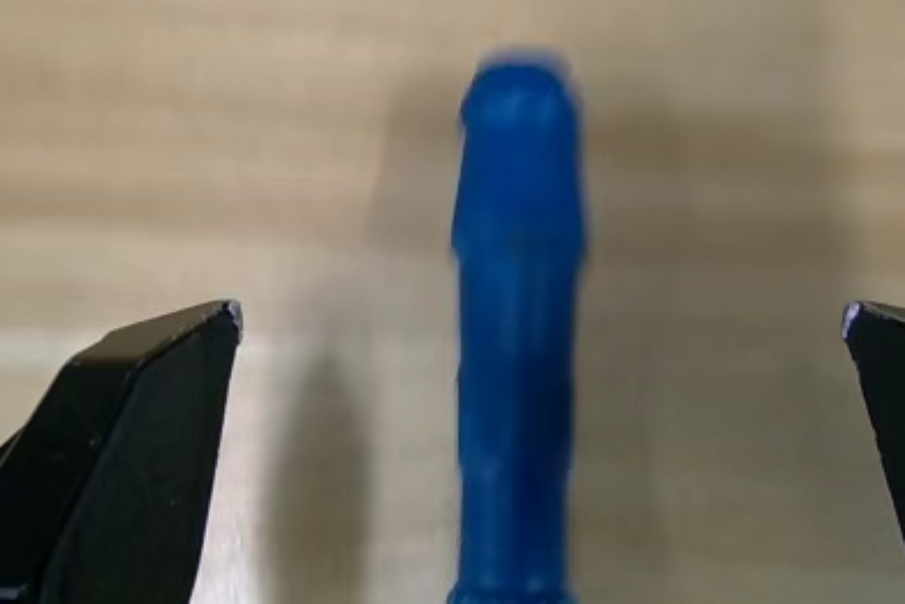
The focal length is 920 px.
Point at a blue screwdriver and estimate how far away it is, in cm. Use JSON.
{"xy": [521, 204], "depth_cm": 12.8}
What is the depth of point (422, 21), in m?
0.153
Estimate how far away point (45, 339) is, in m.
0.142
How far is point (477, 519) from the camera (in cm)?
11.9
